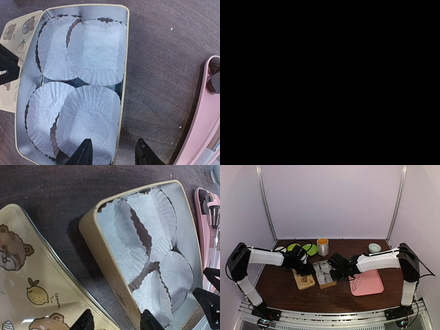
Along the gripper's pointing direction, the pink plastic tray located at (x=207, y=251) lies ahead of the fingertips by 6.7 inches.
In the wrist view, the vertical jog that puts the tool tip in line with the tan bear-printed lid located at (x=28, y=270) is 1.5 inches up.
Seen from the camera, the tan bear-printed lid located at (x=28, y=270) lies at a depth of 3.3 inches.
